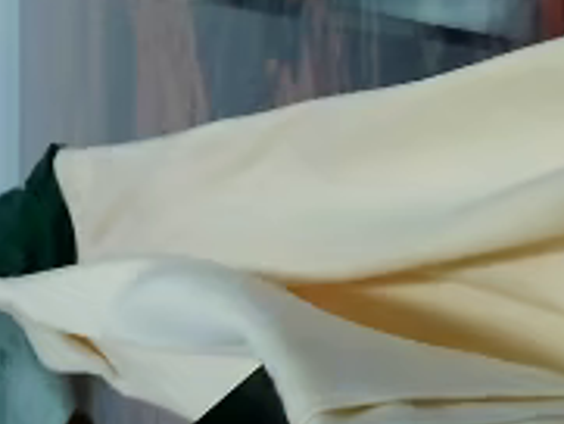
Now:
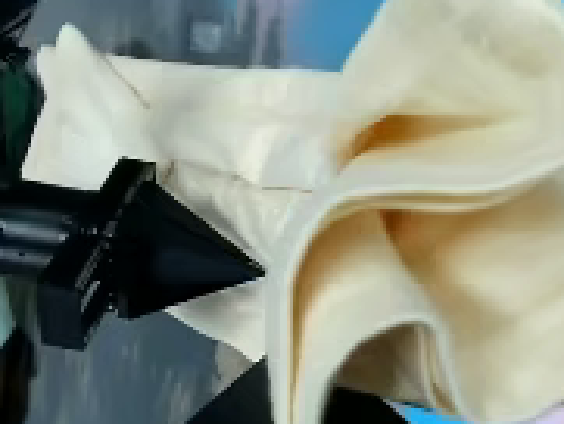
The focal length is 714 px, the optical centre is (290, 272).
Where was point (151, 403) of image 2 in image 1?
out of view
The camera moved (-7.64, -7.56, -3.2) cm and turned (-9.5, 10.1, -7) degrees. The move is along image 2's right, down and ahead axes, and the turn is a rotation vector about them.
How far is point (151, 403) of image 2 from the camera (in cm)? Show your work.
Same point in image 1: out of view, so can't triangulate
Depth ~ 54.7 cm
